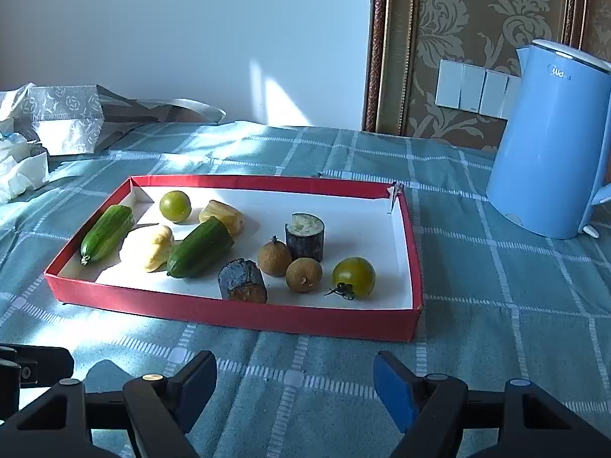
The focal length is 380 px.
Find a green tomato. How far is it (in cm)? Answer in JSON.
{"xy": [176, 207], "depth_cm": 37.9}
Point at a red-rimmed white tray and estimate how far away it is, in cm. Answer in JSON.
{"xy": [362, 224], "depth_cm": 39.1}
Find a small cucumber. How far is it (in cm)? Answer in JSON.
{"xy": [114, 224], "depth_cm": 34.9}
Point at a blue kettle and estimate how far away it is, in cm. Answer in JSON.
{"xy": [550, 162], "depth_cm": 36.1}
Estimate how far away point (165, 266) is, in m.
0.339
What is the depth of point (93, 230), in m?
0.334
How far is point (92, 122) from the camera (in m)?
0.536
